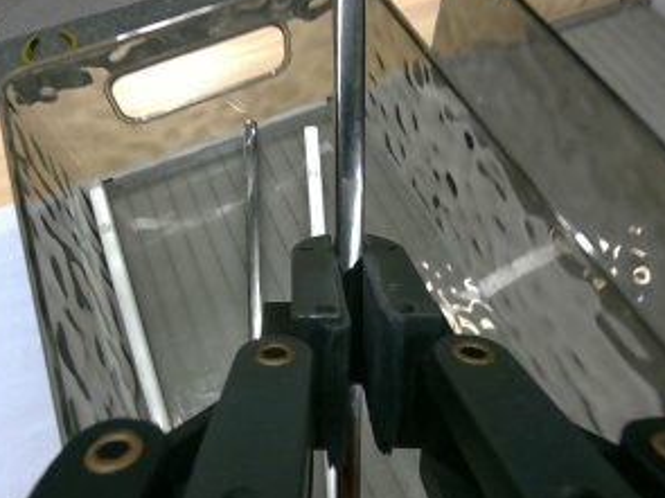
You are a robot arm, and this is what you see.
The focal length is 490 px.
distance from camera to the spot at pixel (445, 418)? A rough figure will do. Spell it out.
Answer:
sixty-nine millimetres
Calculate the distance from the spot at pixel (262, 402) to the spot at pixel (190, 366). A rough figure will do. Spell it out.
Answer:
one hundred fifty-one millimetres
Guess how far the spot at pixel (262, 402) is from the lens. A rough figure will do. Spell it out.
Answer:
sixty-two millimetres
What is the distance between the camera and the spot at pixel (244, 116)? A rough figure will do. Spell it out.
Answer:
two hundred fifty-five millimetres
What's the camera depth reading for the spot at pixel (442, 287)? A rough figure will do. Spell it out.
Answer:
two hundred seventeen millimetres
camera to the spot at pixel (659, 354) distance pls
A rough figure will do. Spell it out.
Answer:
one hundred thirty-three millimetres
